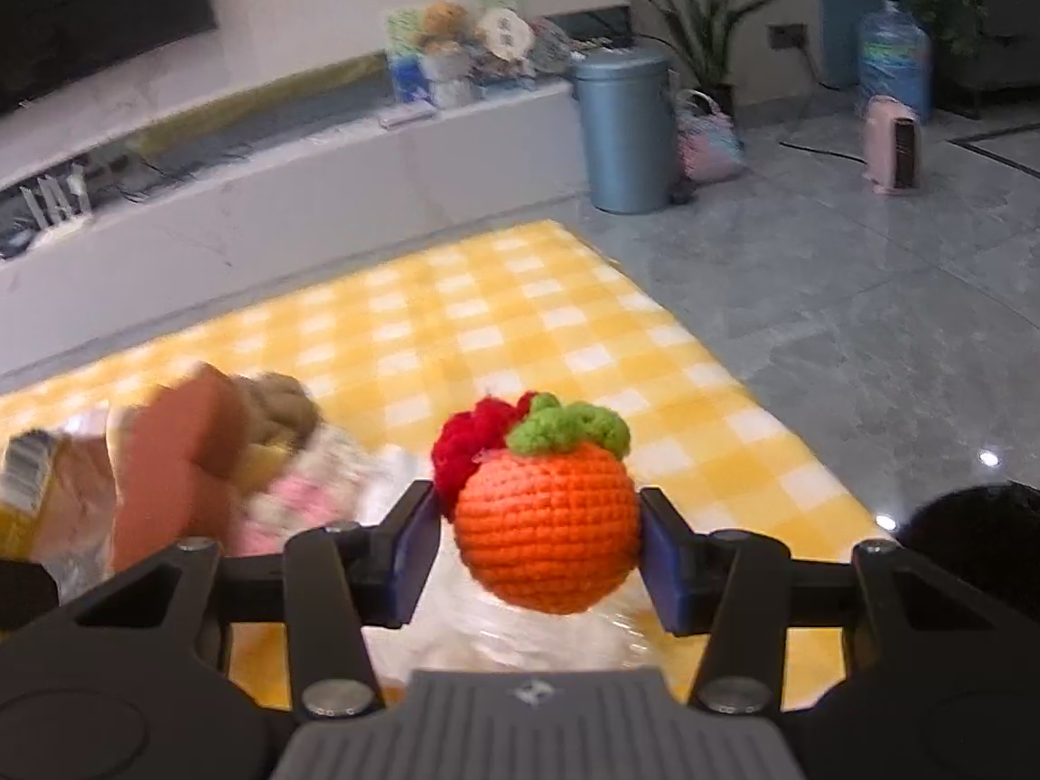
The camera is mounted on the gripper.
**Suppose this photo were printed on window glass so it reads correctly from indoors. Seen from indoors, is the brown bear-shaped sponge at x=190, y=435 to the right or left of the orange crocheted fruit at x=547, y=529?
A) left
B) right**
A

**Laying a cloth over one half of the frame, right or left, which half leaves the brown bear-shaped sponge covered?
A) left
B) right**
A

